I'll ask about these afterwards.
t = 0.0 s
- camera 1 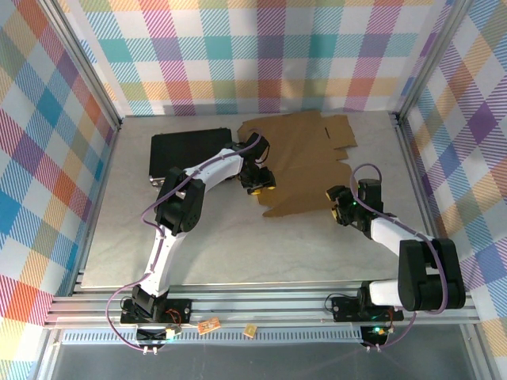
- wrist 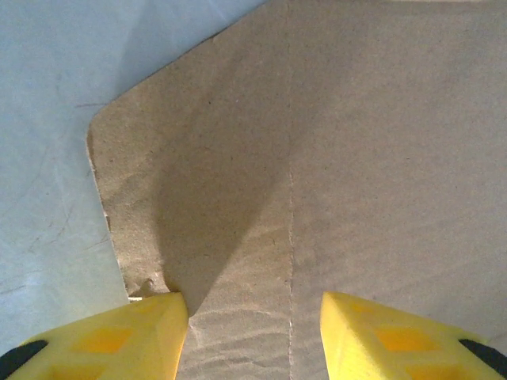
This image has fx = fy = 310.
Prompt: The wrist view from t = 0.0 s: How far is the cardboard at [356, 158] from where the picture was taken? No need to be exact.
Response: Looks like 9 cm.

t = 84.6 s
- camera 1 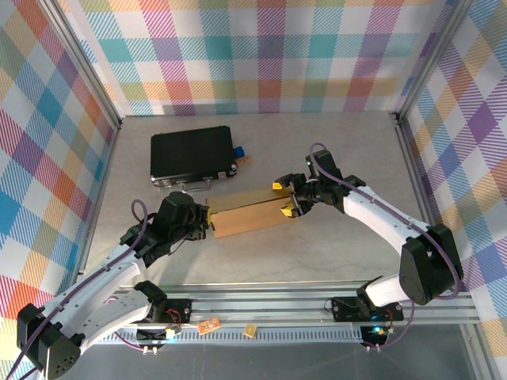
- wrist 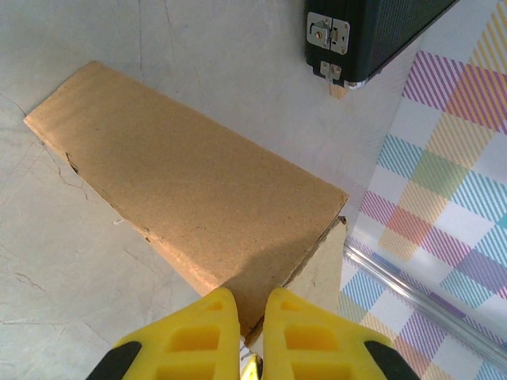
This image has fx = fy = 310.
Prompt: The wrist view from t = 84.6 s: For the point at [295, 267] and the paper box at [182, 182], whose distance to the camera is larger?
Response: That would be the paper box at [182, 182].

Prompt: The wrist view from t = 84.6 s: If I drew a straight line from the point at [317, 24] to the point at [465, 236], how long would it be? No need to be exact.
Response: 62 cm or so.

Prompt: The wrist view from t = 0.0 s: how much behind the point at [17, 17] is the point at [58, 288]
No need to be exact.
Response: Close to 2 cm.

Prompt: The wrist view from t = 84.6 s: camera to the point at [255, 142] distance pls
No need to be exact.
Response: Somewhere near 32 cm.

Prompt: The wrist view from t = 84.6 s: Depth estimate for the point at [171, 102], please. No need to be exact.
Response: The depth is 14 cm.

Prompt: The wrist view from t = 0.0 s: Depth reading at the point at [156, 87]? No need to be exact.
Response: Estimated at 7 cm.

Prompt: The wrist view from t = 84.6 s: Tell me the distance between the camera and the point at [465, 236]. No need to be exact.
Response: Maybe 66 cm.

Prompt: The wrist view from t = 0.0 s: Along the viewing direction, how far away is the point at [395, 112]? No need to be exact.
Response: Close to 9 cm.

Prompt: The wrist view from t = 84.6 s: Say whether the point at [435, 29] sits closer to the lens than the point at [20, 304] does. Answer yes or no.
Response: no

